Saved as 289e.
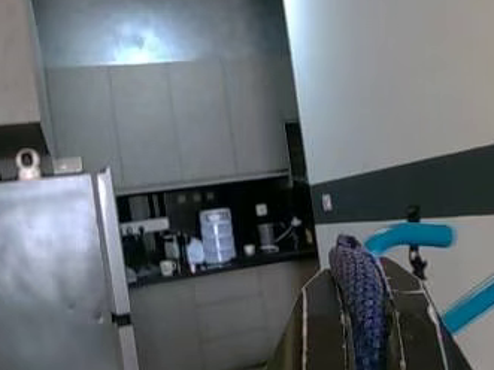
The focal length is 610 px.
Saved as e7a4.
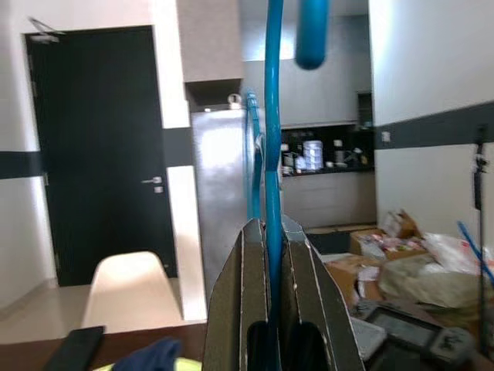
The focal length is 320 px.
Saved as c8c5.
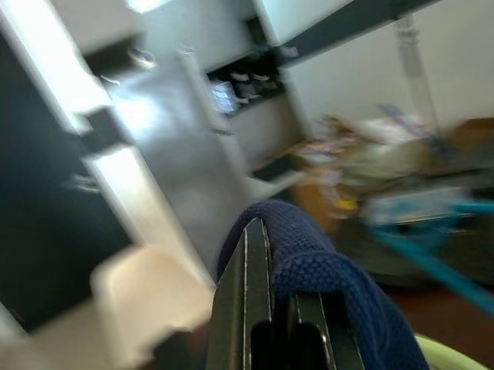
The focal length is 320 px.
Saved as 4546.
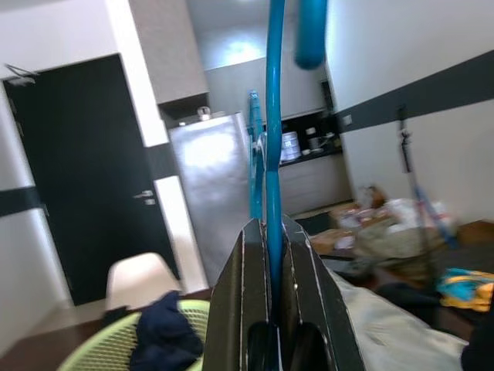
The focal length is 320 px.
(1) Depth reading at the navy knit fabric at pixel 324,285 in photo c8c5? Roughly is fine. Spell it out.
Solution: Seven centimetres
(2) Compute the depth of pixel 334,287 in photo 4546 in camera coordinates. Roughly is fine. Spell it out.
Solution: Seven centimetres
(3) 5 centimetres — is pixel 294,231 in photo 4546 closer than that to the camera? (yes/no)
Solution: No
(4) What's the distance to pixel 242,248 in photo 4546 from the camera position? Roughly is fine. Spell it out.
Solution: Eight centimetres
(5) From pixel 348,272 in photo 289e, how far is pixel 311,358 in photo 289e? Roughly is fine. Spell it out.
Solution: Two centimetres
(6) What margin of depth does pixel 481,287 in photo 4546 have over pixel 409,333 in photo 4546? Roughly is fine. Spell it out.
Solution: Forty centimetres
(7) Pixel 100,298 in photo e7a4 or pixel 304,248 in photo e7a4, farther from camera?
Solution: Pixel 100,298 in photo e7a4
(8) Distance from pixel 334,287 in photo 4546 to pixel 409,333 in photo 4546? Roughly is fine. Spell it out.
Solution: Thirty-one centimetres
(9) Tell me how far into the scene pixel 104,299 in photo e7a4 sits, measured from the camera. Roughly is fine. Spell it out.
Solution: One hundred three centimetres
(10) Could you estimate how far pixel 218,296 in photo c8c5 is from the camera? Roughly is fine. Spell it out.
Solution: Eight centimetres
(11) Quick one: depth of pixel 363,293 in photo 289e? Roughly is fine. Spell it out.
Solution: Nine centimetres
